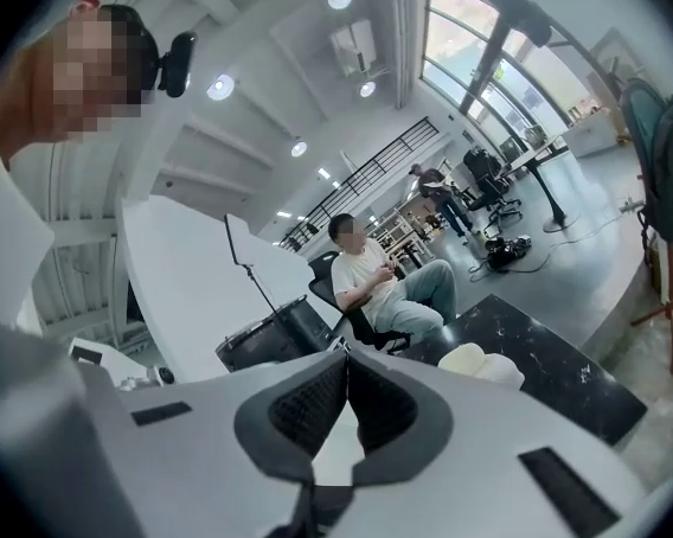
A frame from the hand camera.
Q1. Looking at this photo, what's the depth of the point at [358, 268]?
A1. 1.17m

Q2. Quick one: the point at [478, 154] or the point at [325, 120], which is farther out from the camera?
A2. the point at [325, 120]

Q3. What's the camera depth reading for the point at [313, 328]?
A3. 2.24m

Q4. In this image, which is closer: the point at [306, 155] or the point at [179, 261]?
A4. the point at [179, 261]

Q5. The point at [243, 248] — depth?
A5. 1.35m

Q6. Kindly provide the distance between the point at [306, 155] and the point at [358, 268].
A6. 6.86m

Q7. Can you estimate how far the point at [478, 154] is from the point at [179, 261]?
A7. 4.42m

